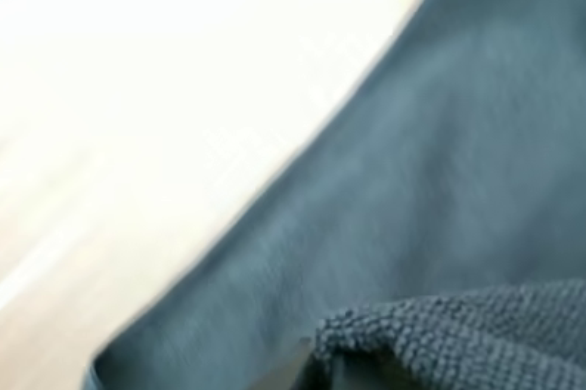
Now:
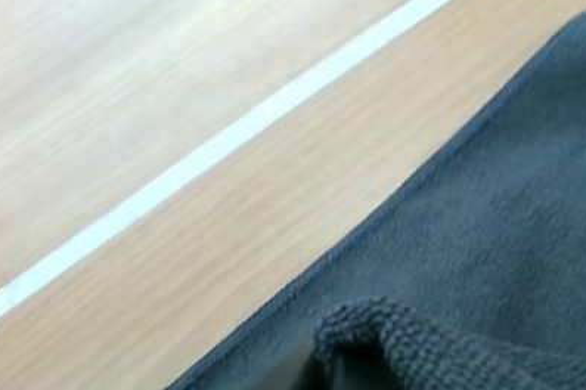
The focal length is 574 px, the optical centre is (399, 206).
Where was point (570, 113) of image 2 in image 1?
[467, 19]
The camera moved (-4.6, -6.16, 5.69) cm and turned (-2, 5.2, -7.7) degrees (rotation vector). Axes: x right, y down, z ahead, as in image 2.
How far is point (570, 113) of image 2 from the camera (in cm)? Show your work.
In image 1: (467, 19)
Lens distortion: small
With the camera's turn undone = (467, 19) rotated by (2, -5.2, 7.7) degrees = (441, 6)
Parallax in x = 441 − 570 = -129 px
Pixels from centre = 441 − 399 = 42 px
Depth = (focal length × move right − pixels from centre × move ahead) ÷ parallax = (574 × (-4.6) − 42 × 5.69) ÷ (-129) = (-2640.4 − 238.98) ÷ (-129) = -2879.38 ÷ (-129) = 22.3 cm
